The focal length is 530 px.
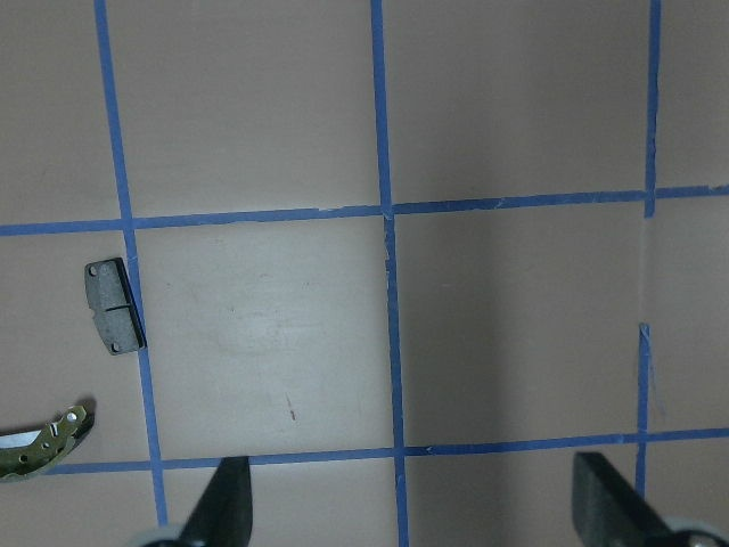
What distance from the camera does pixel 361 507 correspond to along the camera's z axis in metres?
0.534

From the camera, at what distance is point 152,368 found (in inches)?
20.04

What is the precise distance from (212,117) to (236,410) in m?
0.277

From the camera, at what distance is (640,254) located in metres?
0.496

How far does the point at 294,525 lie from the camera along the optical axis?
1.761 ft

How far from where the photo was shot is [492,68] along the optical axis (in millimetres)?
468

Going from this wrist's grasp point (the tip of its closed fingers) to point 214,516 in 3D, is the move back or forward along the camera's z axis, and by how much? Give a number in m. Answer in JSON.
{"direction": "back", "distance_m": 0.046}

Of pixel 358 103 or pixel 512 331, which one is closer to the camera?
pixel 358 103

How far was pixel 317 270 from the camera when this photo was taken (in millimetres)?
496

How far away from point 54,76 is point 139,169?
10.7 centimetres

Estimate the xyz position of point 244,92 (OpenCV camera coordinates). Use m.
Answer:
(-0.109, -0.162, 0.469)

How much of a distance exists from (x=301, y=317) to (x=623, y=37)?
0.384 metres

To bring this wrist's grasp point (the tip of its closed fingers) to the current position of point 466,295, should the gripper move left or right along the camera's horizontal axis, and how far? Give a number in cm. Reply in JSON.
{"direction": "right", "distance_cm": 8.1}

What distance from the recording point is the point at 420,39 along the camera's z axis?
0.464 meters

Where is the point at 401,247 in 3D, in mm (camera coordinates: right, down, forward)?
(32, -26, 493)

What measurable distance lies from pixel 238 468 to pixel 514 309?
40.6cm

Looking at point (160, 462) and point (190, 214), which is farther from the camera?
point (160, 462)

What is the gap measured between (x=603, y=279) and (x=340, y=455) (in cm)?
30.6

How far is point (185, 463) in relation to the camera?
52.6cm

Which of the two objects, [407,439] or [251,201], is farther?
[407,439]

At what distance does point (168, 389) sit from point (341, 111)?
0.311 meters

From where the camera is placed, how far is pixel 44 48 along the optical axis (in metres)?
0.461

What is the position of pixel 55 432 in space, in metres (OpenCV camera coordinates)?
(-0.294, 0.148, 0.496)

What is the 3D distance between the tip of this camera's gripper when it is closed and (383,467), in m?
0.391

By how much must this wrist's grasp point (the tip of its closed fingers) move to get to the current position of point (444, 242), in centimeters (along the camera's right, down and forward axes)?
(6.0, -8.9, 33.2)
